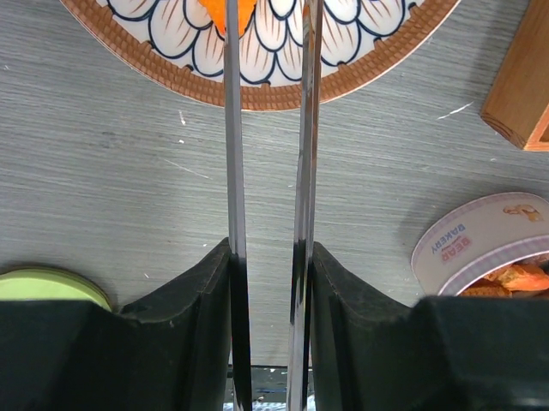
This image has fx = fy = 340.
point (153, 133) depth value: 22.7 centimeters
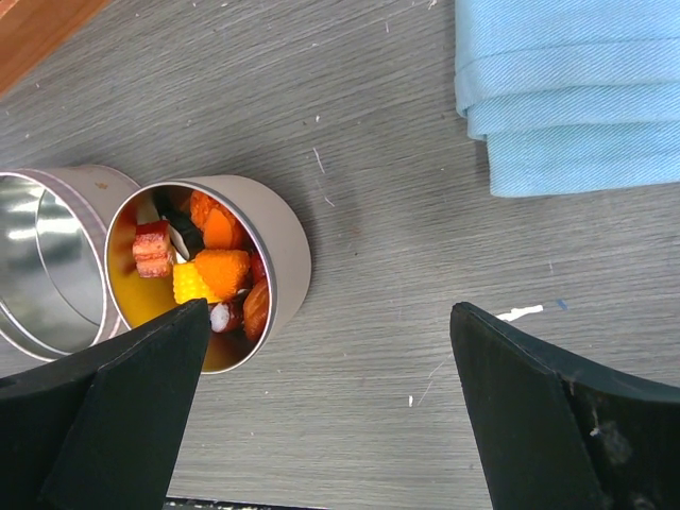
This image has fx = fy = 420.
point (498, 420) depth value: 10.6 centimeters
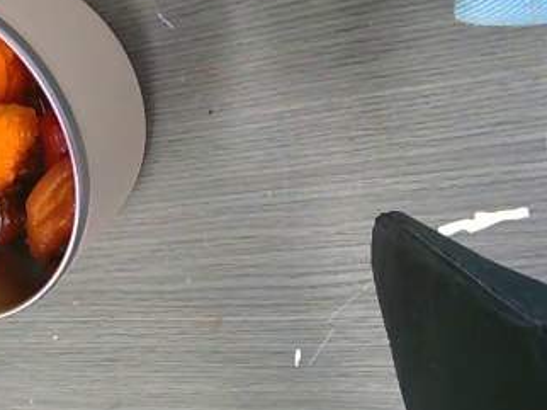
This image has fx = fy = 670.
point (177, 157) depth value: 25.2 centimeters
